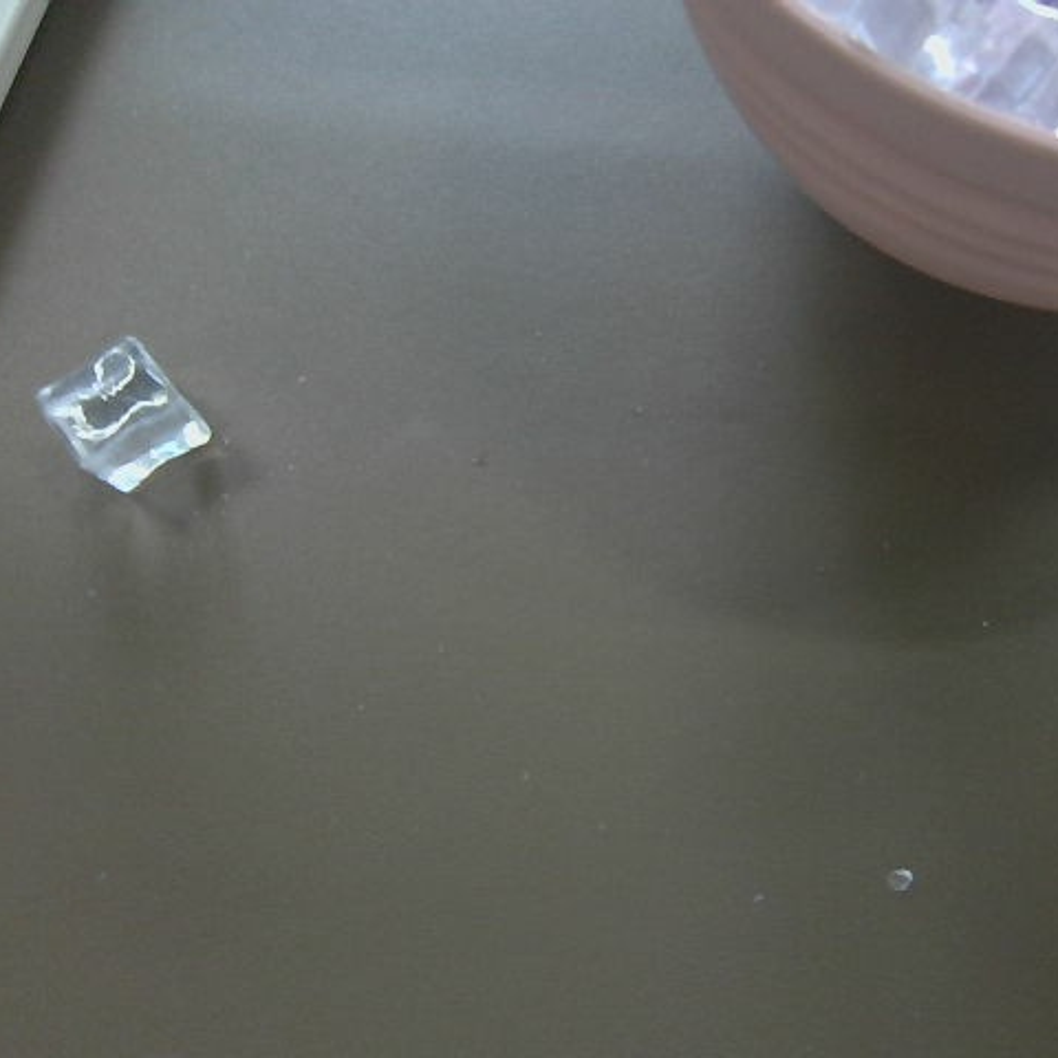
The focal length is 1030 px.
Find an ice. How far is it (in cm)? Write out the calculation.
Position in the image: (137, 408)
Edge pixels: (91, 365), (156, 467)
Apparent size = sqrt((156 - 91)**2 + (467 - 365)**2) = 121 px
Real size ~ 2.5 cm
Distance = focal length * real size / apparent size = 1030 * 2.5 / 121 = 21.3 cm
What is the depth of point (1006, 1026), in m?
0.19
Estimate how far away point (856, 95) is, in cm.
15.1
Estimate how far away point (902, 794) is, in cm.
20.7
